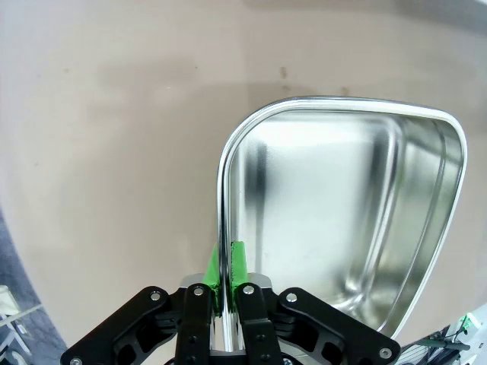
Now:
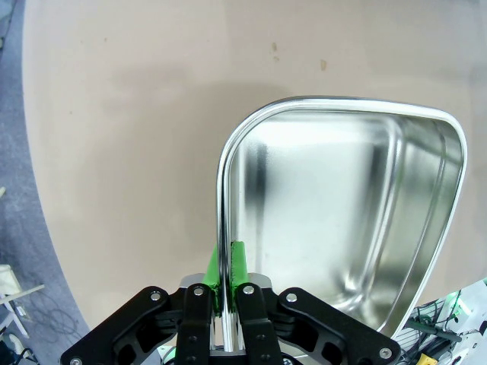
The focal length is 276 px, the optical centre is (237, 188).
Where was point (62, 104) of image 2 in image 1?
[27, 154]
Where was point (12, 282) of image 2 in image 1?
[10, 302]
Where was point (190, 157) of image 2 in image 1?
[182, 214]
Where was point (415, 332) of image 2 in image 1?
[424, 347]
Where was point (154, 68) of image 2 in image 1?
[129, 108]
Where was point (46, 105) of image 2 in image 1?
[11, 154]
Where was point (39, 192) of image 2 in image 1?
[18, 250]
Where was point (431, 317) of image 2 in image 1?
[440, 331]
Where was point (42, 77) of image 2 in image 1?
[3, 121]
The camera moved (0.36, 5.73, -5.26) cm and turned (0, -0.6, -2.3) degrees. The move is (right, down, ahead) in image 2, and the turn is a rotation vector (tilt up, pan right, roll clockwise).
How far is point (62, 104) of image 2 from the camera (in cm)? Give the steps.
Same point in image 1: (27, 154)
Lens distortion: too large to triangulate
Depth by eye ≈ 27.2 cm
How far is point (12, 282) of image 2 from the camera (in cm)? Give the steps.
Same point in image 1: (10, 302)
Lens distortion: too large to triangulate
Depth by eye ≈ 119.1 cm
